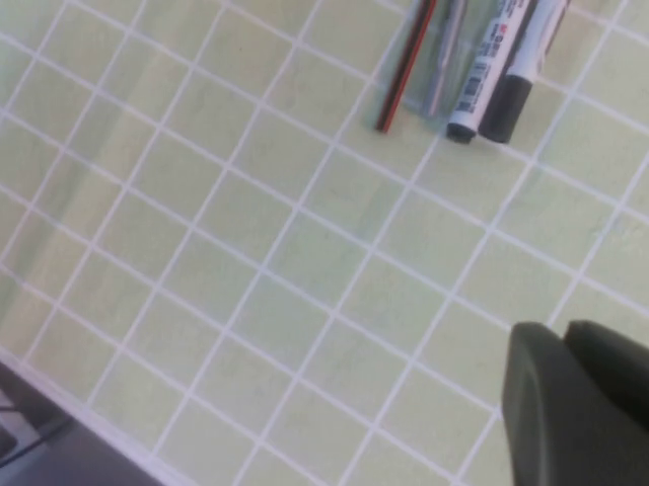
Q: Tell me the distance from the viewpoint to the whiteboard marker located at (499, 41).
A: The camera is 31.0 cm from the whiteboard marker located at (499, 41).
